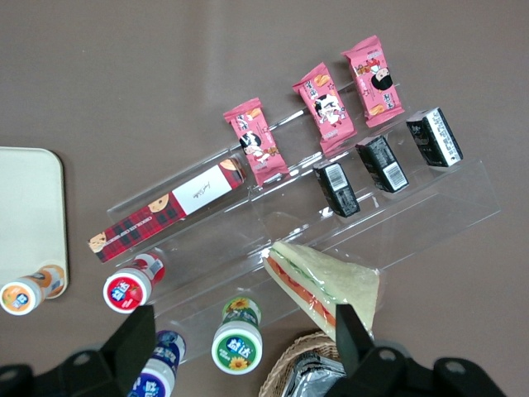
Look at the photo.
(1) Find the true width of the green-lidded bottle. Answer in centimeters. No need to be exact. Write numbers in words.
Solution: Five centimetres
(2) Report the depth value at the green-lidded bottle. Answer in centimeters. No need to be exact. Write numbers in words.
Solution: Thirty-four centimetres
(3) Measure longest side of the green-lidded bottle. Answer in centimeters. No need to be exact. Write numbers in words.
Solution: Nine centimetres
